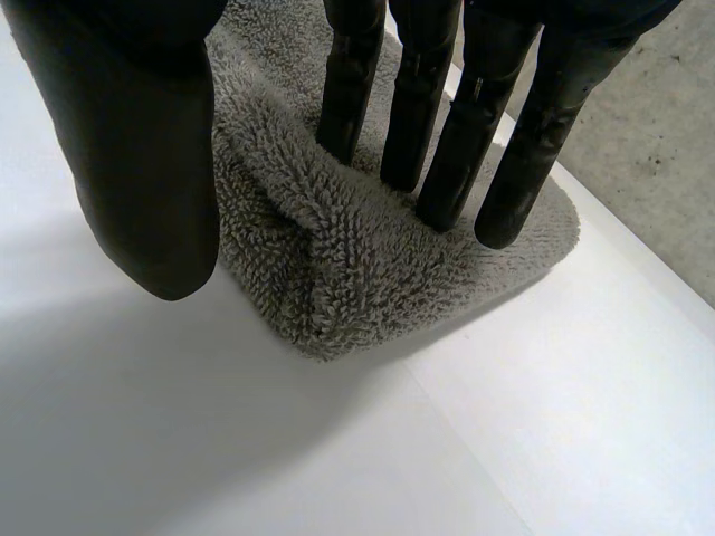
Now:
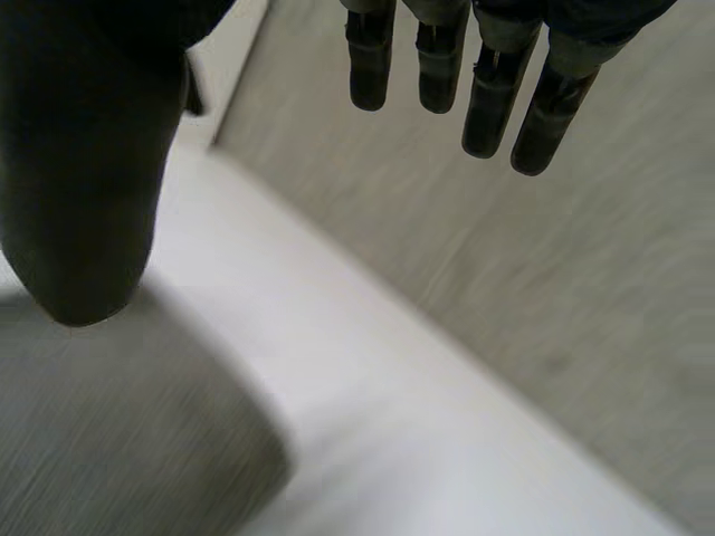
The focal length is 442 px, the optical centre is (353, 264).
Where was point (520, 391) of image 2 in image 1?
[602, 195]
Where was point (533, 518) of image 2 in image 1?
[622, 275]
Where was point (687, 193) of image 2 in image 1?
out of view
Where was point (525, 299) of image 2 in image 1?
[636, 90]
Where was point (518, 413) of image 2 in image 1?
[601, 210]
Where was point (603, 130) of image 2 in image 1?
out of view
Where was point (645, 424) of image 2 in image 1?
out of view
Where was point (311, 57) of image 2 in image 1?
out of view
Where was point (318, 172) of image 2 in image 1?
out of view
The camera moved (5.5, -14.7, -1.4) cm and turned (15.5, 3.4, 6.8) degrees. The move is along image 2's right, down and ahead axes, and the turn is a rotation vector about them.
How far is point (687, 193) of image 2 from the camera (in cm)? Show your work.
Same point in image 1: out of view, so can't triangulate
Depth ~ 50.6 cm
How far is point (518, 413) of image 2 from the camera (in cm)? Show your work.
Same point in image 1: (601, 210)
Lens distortion: small
With the camera's turn undone = (601, 210) rotated by (-15.5, -3.4, -6.8) degrees = (566, 303)
Disparity in y = 303 - 413 = -110 px
Pixels from centre = 303 - 264 = 39 px
Depth = (focal length * move down - pixels from centre * move ahead) / disparity = (442 * (-14.7) - 39 * (-1.4)) / (-110) = (-6497.4 - (-54.6)) / (-110) = -6442.8 / (-110) = 58.6 cm
